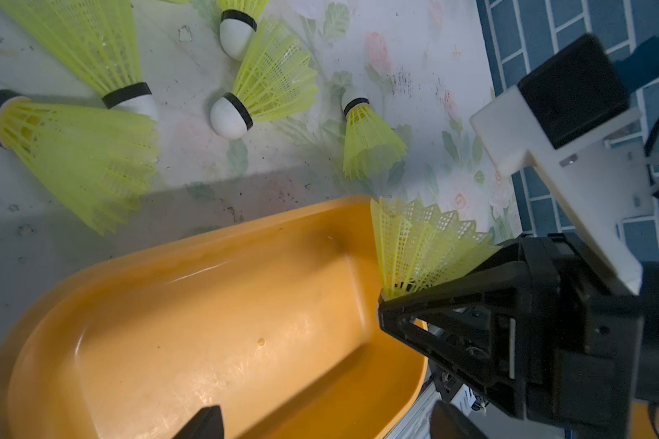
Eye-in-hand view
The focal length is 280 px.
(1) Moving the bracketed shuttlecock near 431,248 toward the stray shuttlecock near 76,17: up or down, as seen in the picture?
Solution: Up
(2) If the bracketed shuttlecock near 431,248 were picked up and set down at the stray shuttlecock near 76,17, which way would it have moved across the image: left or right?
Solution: Left
